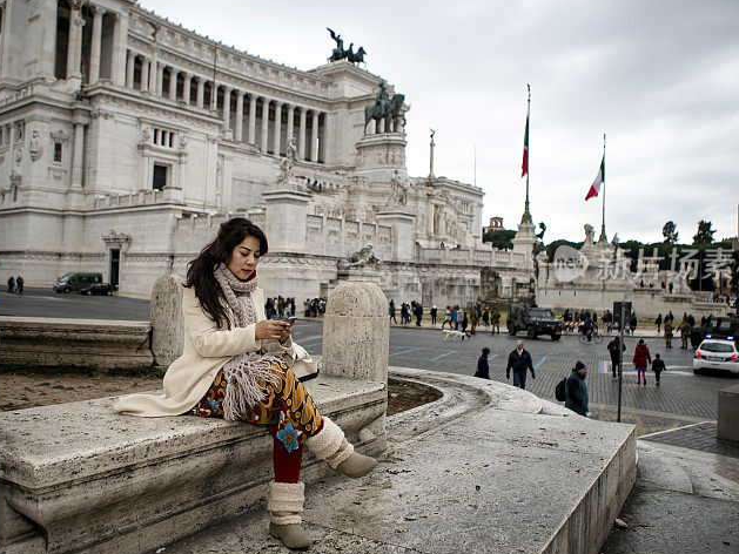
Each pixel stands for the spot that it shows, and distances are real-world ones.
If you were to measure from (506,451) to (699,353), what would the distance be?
50.5ft

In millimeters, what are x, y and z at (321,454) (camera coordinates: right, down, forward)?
(-269, 986, 3390)

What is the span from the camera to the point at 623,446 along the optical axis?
534 centimetres

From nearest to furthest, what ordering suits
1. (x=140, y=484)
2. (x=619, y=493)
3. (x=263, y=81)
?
(x=140, y=484) < (x=619, y=493) < (x=263, y=81)

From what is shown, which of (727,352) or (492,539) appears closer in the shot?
(492,539)

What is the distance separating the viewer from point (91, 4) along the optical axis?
4969 centimetres

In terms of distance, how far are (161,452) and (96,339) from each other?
230 inches

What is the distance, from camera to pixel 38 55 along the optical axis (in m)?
47.2

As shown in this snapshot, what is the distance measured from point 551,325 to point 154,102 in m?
32.2

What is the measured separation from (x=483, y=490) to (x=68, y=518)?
2.54 m

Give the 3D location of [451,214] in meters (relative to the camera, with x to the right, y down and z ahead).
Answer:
(7.44, -5.72, 55.50)

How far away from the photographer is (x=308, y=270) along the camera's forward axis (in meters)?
32.7

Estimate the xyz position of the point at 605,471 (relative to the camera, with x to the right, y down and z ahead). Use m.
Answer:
(1.71, 1.41, 4.53)

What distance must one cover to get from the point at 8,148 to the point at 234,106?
35057 mm

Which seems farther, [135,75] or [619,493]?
[135,75]

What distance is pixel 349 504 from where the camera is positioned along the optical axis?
3.80m

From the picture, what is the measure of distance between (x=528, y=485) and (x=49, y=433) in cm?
297

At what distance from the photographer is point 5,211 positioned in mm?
40405

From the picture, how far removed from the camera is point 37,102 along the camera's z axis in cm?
3984

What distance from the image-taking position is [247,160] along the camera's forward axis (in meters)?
54.8

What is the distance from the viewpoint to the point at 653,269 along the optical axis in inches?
1707

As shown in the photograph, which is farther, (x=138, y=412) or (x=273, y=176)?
(x=273, y=176)

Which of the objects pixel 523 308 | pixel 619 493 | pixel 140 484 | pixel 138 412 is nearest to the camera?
pixel 140 484
